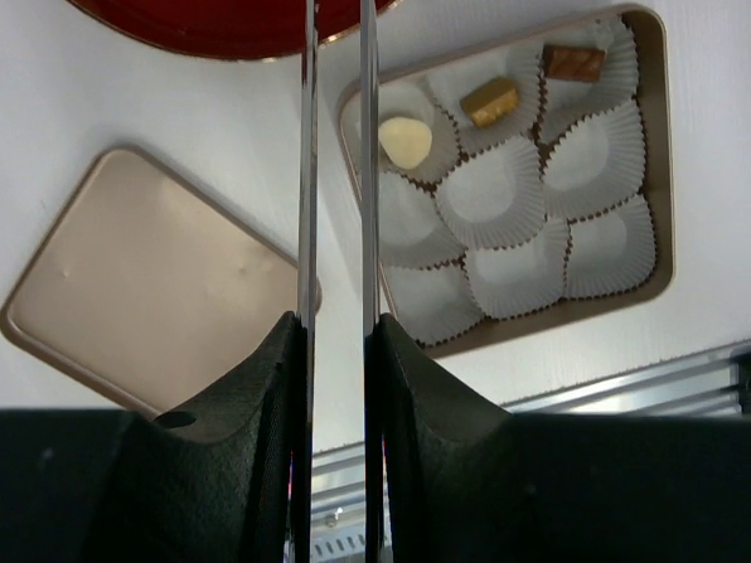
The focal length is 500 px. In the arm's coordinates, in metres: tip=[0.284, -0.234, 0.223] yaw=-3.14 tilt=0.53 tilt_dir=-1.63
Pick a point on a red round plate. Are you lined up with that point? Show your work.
Red round plate: pixel (206, 8)
Spot straight below the gripper: (330, 186)
Offset right in the picture ≈ -0.074 m
Offset up in the picture ≈ 0.110 m
Picture right, in the arm's axes = (cos(yaw), sin(yaw)) = (cos(-3.14), sin(-3.14)) = (-1.000, -0.002)
Picture up, in the arm's axes = (-sin(yaw), cos(yaw)) = (0.002, -1.000)
Move = offset right × picture right + offset up × picture up = -0.074 × (-1.000, -0.002) + 0.110 × (0.002, -1.000) = (0.074, -0.110) m
New position = tip + move = (0.284, -0.234) + (0.074, -0.110) = (0.358, -0.344) m
Distance to move = √(0.074² + (-0.110)²) = 0.133 m
Lined up (within 0.02 m)? 0.133 ≥ 0.02, so no
